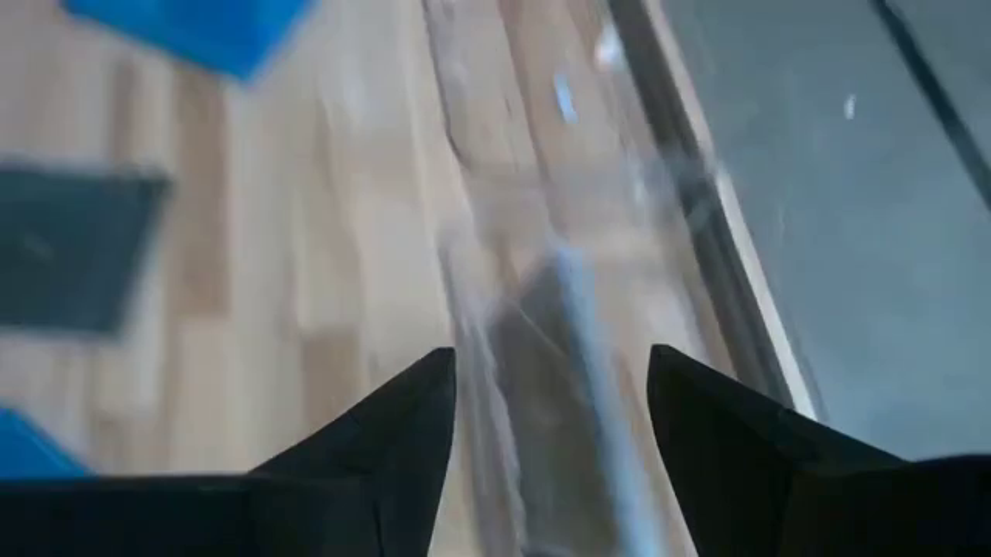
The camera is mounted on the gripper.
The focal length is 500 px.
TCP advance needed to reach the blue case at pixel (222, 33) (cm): 34.4
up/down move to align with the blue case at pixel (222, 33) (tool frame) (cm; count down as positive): -10.2
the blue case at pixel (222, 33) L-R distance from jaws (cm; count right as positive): -23.6
